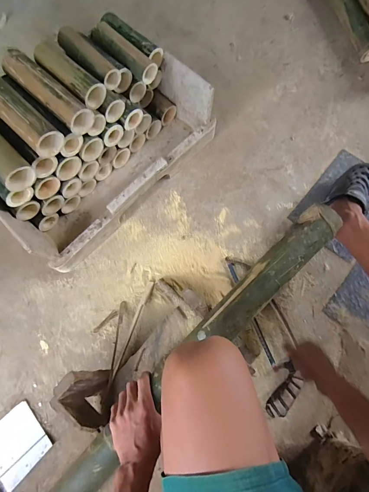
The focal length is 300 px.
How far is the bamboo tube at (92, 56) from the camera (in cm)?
70.7
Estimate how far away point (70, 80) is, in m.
0.642
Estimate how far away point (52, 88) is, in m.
0.627
